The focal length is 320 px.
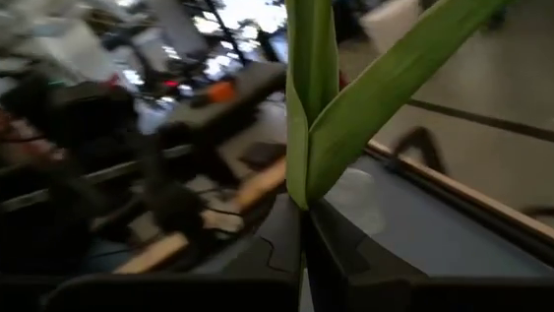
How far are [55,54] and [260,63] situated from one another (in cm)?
461.0

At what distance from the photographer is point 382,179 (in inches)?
21.88

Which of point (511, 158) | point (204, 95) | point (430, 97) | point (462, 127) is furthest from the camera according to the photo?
point (430, 97)

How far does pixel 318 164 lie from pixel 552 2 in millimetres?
3533

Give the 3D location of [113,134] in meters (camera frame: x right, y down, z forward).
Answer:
(-0.170, -0.023, 0.328)

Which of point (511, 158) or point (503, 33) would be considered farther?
point (503, 33)

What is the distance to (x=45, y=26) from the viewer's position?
14.220 feet

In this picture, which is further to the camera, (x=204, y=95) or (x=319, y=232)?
(x=204, y=95)

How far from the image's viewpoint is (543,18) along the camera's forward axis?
2456 mm

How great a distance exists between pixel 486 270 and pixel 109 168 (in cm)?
41.1

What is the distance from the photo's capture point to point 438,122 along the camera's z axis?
208.5cm

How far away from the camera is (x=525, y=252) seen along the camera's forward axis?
1.121 ft

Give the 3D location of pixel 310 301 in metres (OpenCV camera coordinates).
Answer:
(0.044, 0.193, 0.426)

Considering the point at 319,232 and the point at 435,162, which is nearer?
the point at 319,232

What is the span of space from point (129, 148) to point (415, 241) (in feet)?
1.21

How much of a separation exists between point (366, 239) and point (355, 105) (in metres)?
0.04

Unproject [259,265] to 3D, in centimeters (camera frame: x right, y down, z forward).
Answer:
(-0.3, 2.1, 6.0)

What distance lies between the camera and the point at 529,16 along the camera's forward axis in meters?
2.59

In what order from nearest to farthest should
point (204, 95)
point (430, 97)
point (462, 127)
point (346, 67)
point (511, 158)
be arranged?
point (204, 95), point (511, 158), point (462, 127), point (430, 97), point (346, 67)

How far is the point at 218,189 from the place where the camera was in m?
0.77

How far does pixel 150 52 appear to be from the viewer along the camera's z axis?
469.5 cm

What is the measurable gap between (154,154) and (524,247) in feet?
1.33

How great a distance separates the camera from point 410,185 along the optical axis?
50.8cm
